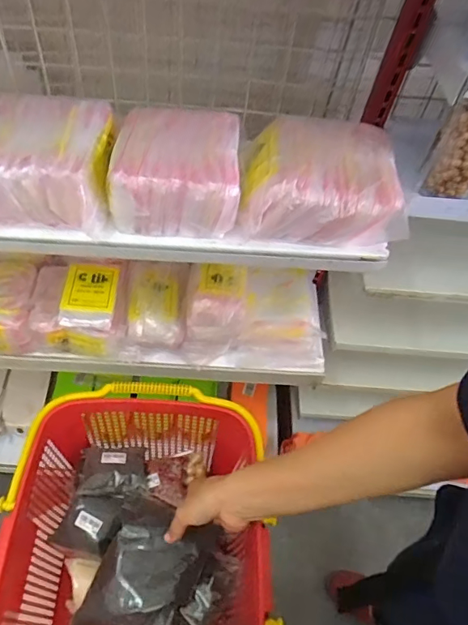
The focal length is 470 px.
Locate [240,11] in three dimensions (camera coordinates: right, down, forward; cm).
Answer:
(0.8, -52.6, 86.3)

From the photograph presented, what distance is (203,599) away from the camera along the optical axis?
57.1cm

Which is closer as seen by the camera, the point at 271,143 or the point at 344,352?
the point at 271,143

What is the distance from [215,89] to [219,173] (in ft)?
1.785

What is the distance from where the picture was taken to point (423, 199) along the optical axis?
2.230 ft

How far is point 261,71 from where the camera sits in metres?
1.002

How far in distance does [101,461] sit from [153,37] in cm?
77.1

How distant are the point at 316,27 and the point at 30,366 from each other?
827 mm

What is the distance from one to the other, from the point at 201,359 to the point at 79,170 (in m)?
0.454

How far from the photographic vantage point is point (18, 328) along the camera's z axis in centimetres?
82.8

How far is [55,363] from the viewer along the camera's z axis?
2.935 feet

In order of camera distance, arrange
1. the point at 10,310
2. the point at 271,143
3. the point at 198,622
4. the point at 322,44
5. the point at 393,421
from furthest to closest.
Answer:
the point at 322,44 > the point at 10,310 > the point at 271,143 > the point at 198,622 > the point at 393,421

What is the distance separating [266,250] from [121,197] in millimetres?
205

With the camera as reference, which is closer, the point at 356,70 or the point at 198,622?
the point at 198,622

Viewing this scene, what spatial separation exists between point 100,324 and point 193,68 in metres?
0.564

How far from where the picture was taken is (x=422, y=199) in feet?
2.229

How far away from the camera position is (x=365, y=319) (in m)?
0.934

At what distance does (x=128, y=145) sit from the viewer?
61.2 centimetres

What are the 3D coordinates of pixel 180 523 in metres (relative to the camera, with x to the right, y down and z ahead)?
(-0.061, 0.240, 0.521)

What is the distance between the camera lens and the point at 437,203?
686mm

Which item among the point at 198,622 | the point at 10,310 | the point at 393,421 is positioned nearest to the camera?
the point at 393,421

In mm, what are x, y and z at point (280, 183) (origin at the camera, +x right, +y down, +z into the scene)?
(57, -160, 609)

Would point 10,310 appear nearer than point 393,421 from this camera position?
No
